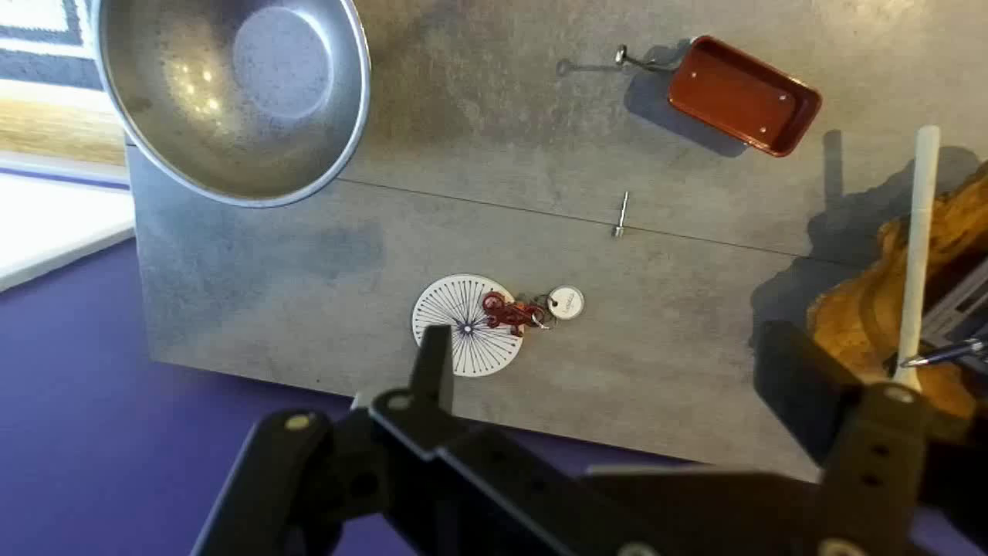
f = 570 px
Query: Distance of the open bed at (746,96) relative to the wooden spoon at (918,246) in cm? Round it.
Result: ~15 cm.
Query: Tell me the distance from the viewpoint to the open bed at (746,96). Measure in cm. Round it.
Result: ~41 cm.
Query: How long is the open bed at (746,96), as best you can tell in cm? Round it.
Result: ~10 cm.
